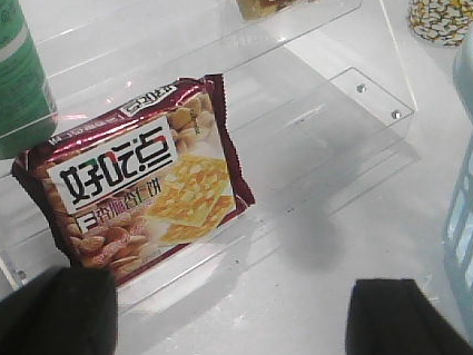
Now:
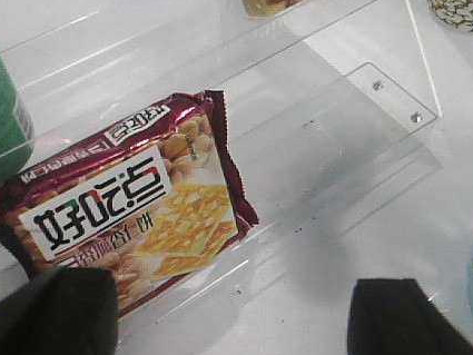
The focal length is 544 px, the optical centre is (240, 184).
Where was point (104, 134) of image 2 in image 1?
[119, 109]
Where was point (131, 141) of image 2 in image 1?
[143, 113]
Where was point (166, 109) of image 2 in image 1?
[173, 88]
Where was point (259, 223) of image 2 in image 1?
[255, 203]
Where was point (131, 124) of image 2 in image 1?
[143, 100]
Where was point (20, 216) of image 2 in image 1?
[48, 170]
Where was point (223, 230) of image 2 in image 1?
[222, 204]
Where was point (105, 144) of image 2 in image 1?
[120, 116]
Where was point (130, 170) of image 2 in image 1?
[142, 137]
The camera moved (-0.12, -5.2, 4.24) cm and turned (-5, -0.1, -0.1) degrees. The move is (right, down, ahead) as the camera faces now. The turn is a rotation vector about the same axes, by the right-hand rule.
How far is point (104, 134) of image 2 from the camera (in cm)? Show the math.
Match in image 1: (119, 109)
Lens distortion: small
Corrected for the turn = (119, 109) rotated by (5, 0.1, 0.1) degrees = (118, 60)
Disparity in y = 60 − 134 = -74 px
Pixels from centre = 60 − 184 = -124 px
Depth = (focal length × move down − pixels from centre × move ahead) / disparity = (544 × (-5.2) − (-124) × 4.24) / (-74) = (-2828.8 − (-525.76)) / (-74) = -2303.04 / (-74) = 31.1 cm
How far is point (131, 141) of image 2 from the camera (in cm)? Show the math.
Match in image 1: (143, 113)
Lens distortion: small
Corrected for the turn = (143, 113) rotated by (5, 0.1, 0.1) degrees = (143, 64)
Disparity in y = 64 − 141 = -77 px
Pixels from centre = 64 − 184 = -120 px
Depth = (focal length × move down − pixels from centre × move ahead) / disparity = (544 × (-5.2) − (-120) × 4.24) / (-77) = (-2828.8 − (-508.8)) / (-77) = -2320 / (-77) = 30.1 cm
